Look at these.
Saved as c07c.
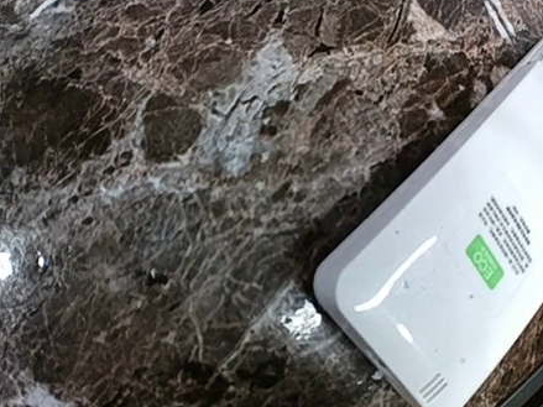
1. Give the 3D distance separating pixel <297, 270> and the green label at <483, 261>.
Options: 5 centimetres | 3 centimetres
5 centimetres
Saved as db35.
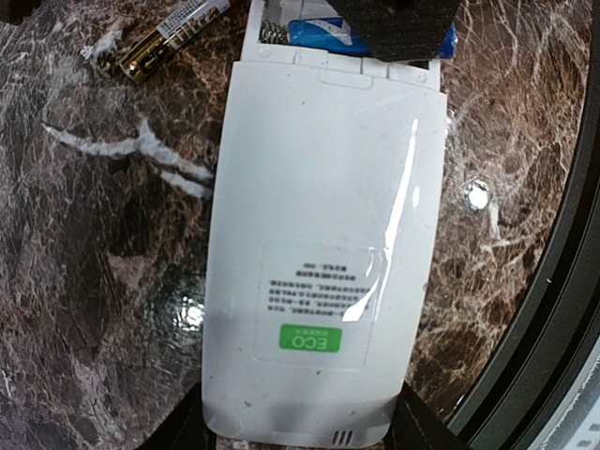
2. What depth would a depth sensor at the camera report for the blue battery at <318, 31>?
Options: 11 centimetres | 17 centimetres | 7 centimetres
7 centimetres
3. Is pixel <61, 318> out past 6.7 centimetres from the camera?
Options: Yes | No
Yes
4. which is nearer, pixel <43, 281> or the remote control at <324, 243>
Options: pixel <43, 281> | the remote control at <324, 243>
the remote control at <324, 243>
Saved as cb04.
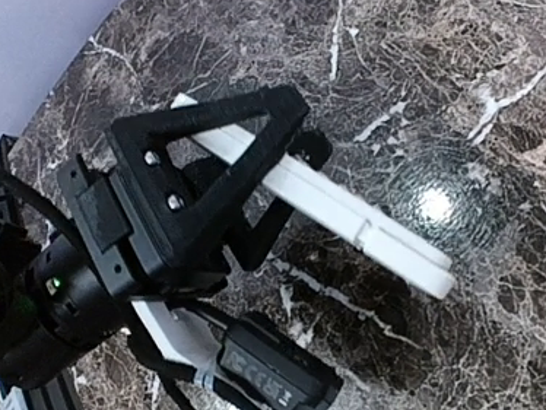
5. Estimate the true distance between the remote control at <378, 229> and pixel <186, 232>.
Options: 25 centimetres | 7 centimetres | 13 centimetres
7 centimetres
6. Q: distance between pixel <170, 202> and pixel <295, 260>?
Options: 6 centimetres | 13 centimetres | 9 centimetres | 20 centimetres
13 centimetres
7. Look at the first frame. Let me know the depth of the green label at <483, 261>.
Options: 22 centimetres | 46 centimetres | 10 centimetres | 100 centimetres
10 centimetres
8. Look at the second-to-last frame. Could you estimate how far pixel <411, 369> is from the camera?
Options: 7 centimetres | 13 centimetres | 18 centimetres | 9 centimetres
9 centimetres
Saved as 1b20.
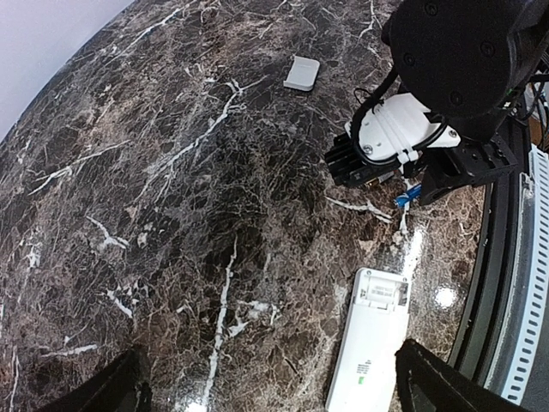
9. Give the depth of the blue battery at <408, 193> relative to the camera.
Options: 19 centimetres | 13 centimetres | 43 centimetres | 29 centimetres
29 centimetres
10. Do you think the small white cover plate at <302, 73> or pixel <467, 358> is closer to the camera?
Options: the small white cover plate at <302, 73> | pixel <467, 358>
pixel <467, 358>
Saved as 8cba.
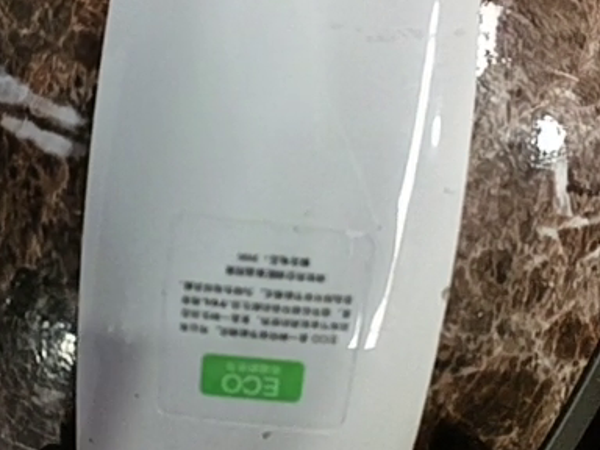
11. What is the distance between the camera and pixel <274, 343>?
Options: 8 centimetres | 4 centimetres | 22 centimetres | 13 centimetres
8 centimetres
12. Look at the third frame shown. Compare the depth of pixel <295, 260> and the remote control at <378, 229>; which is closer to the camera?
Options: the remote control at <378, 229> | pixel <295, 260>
the remote control at <378, 229>
